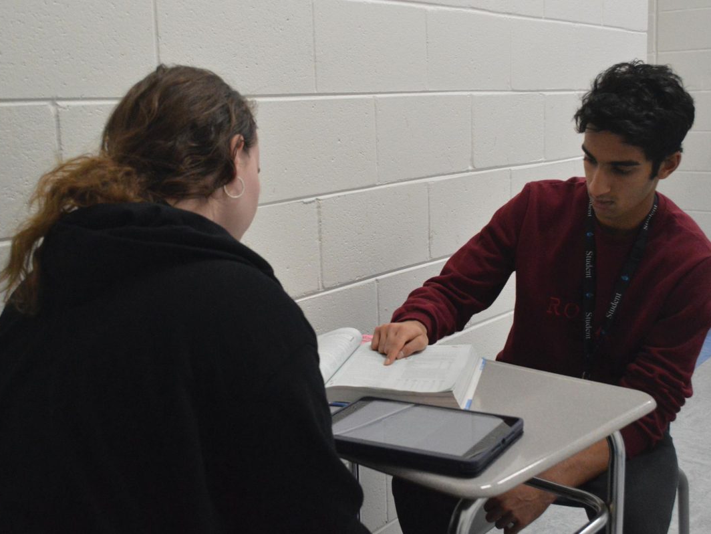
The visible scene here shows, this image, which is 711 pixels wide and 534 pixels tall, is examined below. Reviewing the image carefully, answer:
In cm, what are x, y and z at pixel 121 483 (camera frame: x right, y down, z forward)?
(-26, 24, 86)

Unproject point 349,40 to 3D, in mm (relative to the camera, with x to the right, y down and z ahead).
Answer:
(-15, -524, 1805)

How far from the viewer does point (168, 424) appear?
856mm

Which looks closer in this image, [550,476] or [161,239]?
[161,239]

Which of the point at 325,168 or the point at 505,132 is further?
the point at 505,132

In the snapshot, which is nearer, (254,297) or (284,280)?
(254,297)

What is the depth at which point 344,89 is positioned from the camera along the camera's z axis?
5.93 feet

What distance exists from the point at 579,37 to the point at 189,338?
2.09m

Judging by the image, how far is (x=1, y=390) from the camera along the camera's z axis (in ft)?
3.05

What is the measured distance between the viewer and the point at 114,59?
1405 mm

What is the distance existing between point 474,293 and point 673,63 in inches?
117

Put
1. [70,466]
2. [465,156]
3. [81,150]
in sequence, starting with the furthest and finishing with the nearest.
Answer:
[465,156]
[81,150]
[70,466]

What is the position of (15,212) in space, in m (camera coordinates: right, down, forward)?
(-0.57, -0.09, 1.30)

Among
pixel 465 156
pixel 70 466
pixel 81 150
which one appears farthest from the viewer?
pixel 465 156

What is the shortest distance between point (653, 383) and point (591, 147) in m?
0.51

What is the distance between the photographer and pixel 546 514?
2.38m

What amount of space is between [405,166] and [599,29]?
107 cm

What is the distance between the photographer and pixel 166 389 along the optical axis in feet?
2.79

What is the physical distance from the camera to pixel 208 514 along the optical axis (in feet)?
2.86

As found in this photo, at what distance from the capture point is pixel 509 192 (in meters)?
2.36

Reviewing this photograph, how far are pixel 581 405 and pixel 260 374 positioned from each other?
2.19ft

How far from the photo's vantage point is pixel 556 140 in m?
2.52

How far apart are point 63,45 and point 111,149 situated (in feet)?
1.32
